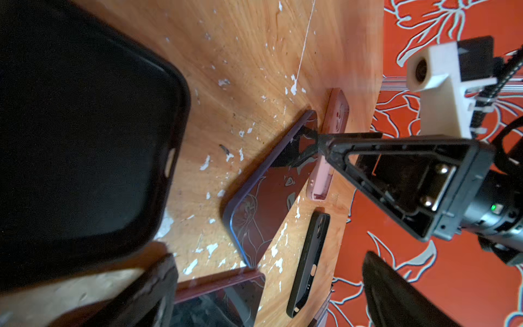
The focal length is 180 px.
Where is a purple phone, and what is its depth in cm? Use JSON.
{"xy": [258, 207], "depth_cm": 14.2}
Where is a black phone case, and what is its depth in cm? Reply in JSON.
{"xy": [298, 288], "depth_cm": 27.5}
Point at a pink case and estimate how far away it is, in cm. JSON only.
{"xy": [335, 123], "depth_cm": 27.5}
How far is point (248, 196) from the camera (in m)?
0.128
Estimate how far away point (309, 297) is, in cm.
37.6
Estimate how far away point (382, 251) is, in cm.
60.5
